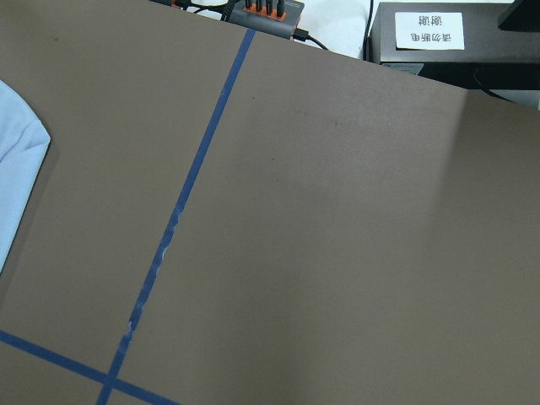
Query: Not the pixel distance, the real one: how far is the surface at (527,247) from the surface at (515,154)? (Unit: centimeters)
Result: Around 9.6 cm, point to point.
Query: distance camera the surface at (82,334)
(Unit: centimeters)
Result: Roughly 39.3 cm.
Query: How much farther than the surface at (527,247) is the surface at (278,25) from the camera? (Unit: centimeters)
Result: Looks like 13.5 cm.
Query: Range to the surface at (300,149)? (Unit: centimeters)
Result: The depth is 41.7 cm.
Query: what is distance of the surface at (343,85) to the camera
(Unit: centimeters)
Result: It's roughly 42.8 cm from the lens.
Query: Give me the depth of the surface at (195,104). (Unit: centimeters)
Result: Looks like 43.4 cm.
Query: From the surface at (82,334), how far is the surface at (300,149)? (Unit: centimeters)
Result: It comes to 29.3 cm.
